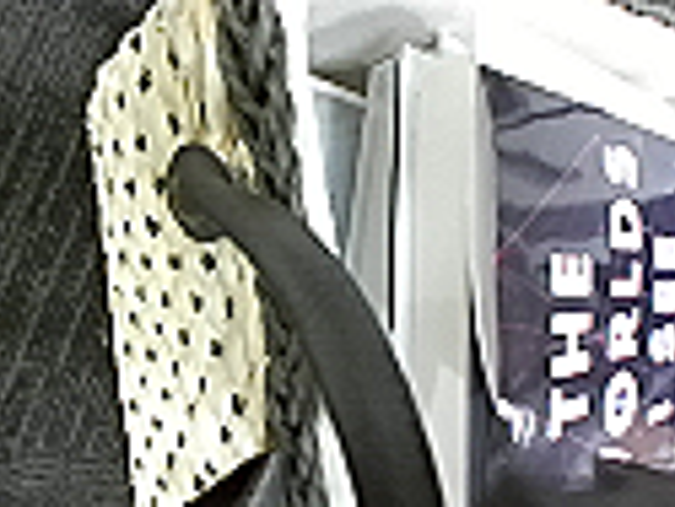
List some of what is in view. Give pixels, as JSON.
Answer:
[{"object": "black loop handle", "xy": [305, 310]}]

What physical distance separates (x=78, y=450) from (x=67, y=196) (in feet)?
0.42

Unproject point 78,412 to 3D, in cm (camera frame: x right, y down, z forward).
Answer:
(-13.0, 8.0, 24.1)

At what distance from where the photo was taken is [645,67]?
288 mm

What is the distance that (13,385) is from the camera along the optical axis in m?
0.23

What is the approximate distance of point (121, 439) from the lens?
0.25 m

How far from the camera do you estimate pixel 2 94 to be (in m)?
0.22

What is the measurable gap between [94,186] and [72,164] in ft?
0.04

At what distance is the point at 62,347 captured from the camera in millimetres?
237

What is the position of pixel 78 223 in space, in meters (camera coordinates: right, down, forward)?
(-0.128, -0.015, 0.242)

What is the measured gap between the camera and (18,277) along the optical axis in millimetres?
227

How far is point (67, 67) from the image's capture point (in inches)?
9.43

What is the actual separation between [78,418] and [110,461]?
30mm

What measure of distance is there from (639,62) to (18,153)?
1.100 ft

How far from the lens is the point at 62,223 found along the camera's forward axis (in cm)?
23.8
